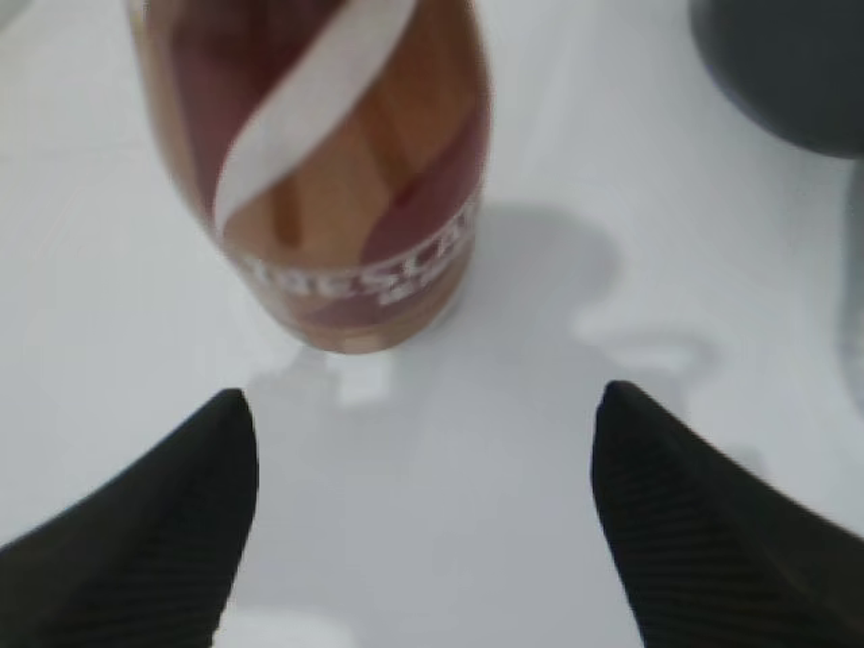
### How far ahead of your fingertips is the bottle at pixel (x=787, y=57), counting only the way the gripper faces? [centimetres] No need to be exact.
~8 centimetres

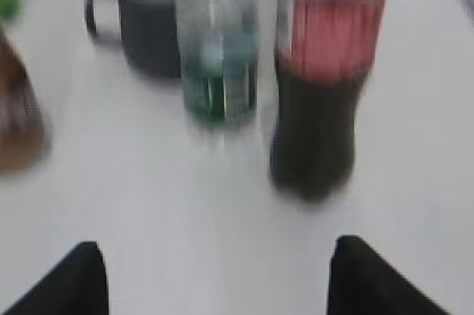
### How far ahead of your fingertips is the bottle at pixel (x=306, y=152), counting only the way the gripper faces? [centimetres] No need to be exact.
~32 centimetres

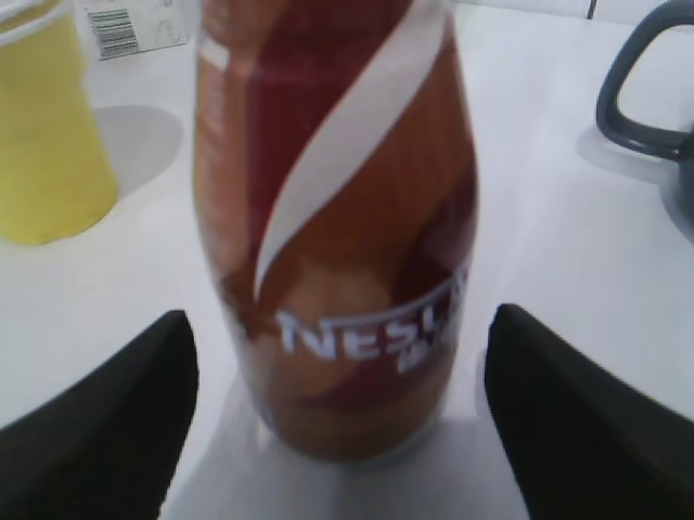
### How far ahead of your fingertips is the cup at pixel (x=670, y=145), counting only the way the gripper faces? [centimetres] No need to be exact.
~9 centimetres

